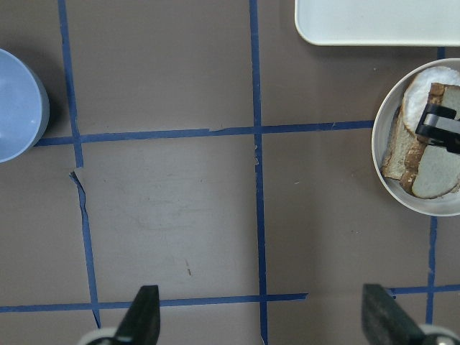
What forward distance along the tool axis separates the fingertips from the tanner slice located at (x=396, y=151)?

~27.1 cm

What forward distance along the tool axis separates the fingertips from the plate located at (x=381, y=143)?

~28.4 cm

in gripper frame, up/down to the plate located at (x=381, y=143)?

up 6.6 cm

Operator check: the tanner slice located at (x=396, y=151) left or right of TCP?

right

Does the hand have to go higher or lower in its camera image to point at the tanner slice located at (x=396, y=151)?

up

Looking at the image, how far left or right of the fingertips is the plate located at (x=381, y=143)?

right 17.9 cm

